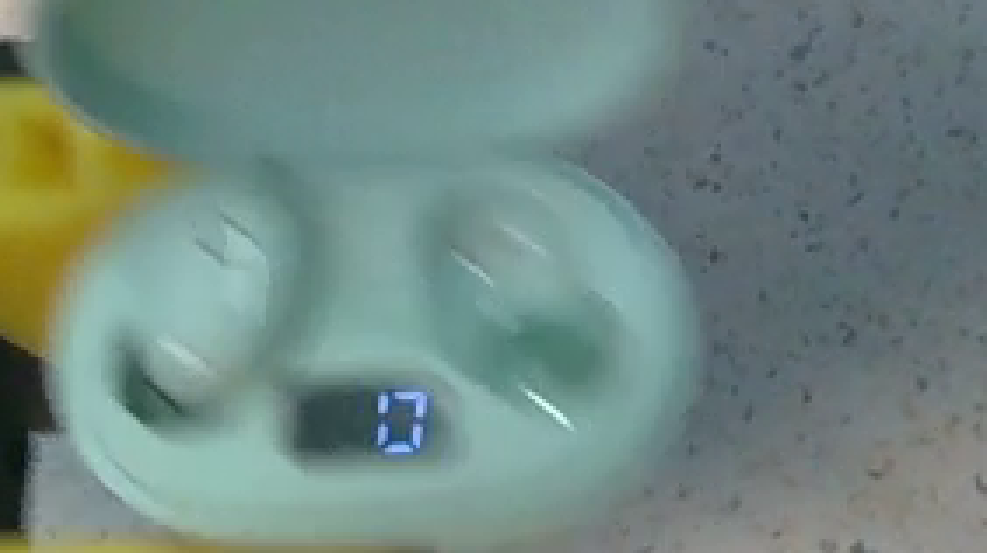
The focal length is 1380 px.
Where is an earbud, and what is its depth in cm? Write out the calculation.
Location: (526, 327)
Edges: (455, 196), (571, 404)
Apparent size = sqrt((571 - 455)**2 + (404 - 196)**2) = 238 px
Physical size ~ 2.4 cm
Depth = focal length * physical size / apparent size = 1380 * 2.4 / 238 = 13.9 cm
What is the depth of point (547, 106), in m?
0.134
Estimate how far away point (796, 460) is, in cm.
27.5
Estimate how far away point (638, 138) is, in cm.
32.8
